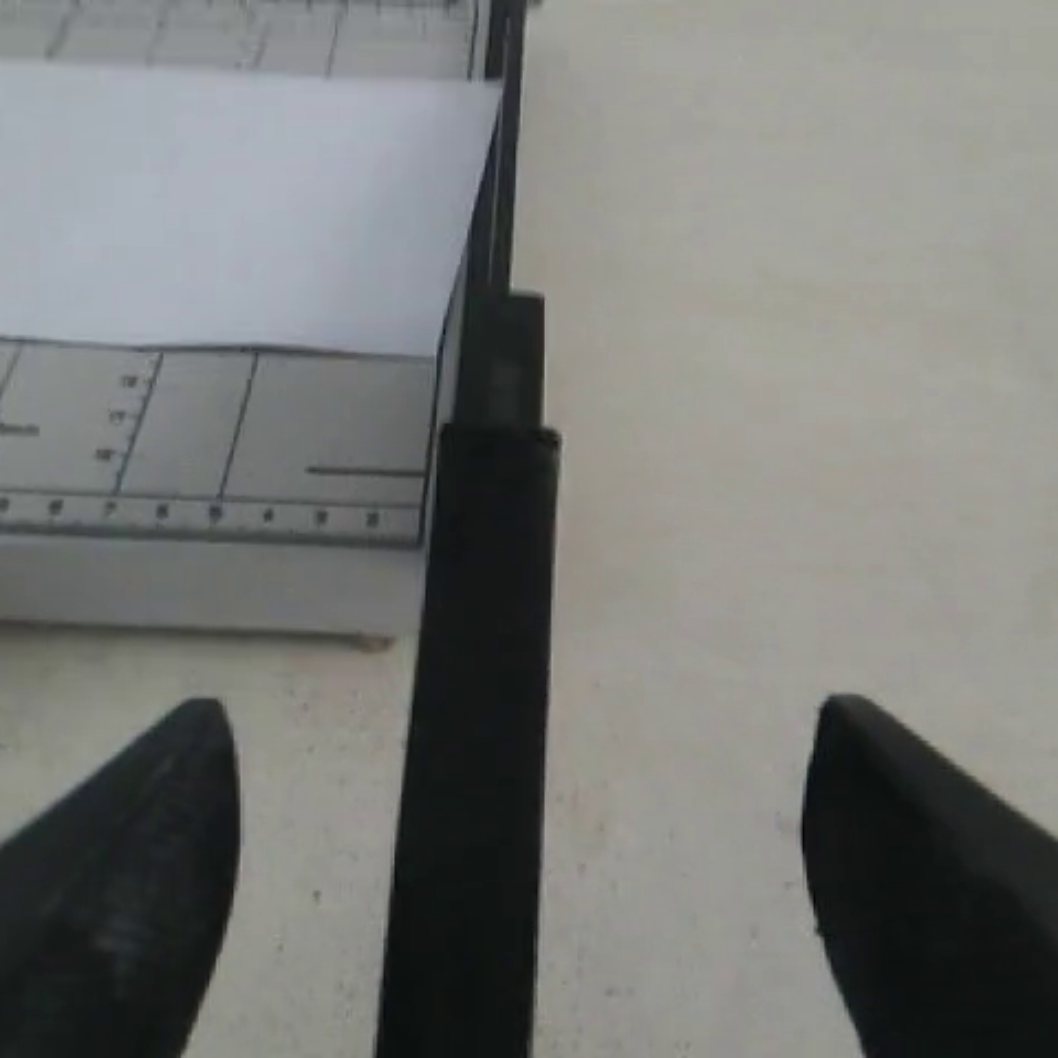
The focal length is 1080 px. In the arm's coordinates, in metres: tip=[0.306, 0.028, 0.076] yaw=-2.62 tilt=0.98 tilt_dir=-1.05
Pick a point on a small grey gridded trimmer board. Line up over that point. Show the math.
Small grey gridded trimmer board: pixel (16, 479)
Where the gripper would land: (516, 967)
Offset right in the image ≈ -0.100 m
Offset up in the image ≈ 0.081 m
Image right, in the arm's axes = (cos(yaw), sin(yaw)) = (cos(-2.62), sin(-2.62)) = (-0.867, -0.498)
Image up, in the arm's axes = (-sin(yaw), cos(yaw)) = (0.498, -0.867)
Move = offset right × image right + offset up × image up = -0.100 × (-0.867, -0.498) + 0.081 × (0.498, -0.867) = (0.127, -0.020) m
New position = tip + move = (0.306, 0.028) + (0.127, -0.020) = (0.433, 0.008) m
Length of the move = √(0.127² + (-0.020)²) = 0.129 m
Lined up already (within 0.02 m)? 0.129 ≥ 0.02, so no
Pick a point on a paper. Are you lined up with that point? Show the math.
Paper: pixel (16, 199)
Where the gripper would land: (516, 967)
Offset right in the image ≈ -0.124 m
Offset up in the image ≈ 0.167 m
Image right, in the arm's axes = (cos(yaw), sin(yaw)) = (cos(-2.62), sin(-2.62)) = (-0.867, -0.498)
Image up, in the arm's axes = (-sin(yaw), cos(yaw)) = (0.498, -0.867)
Move = offset right × image right + offset up × image up = -0.124 × (-0.867, -0.498) + 0.167 × (0.498, -0.867) = (0.191, -0.083) m
New position = tip + move = (0.306, 0.028) + (0.191, -0.083) = (0.497, -0.055) m
Length of the move = √(0.191² + (-0.083)²) = 0.208 m
Lined up (within 0.02 m)? 0.208 ≥ 0.02, so no
